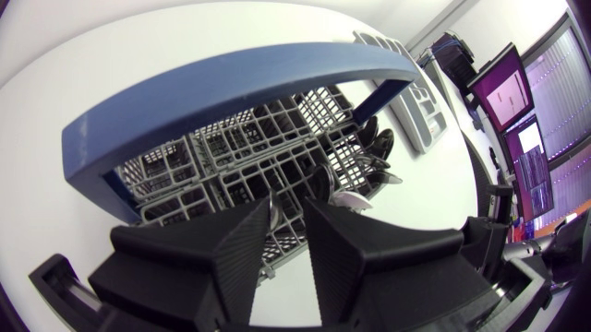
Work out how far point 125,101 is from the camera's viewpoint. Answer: Its depth is about 4.0 centimeters.
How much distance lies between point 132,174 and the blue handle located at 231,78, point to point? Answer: It's about 11.6 centimeters.
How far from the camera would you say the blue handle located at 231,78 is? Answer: I'd estimate 5.0 centimeters.
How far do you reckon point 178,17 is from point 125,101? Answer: Roughly 43.4 centimeters in a straight line.
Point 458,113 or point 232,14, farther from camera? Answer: Point 458,113 is the more distant one.
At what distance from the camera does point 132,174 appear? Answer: I'd say 11.3 centimeters.
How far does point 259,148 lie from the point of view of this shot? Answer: 15.9 centimeters.
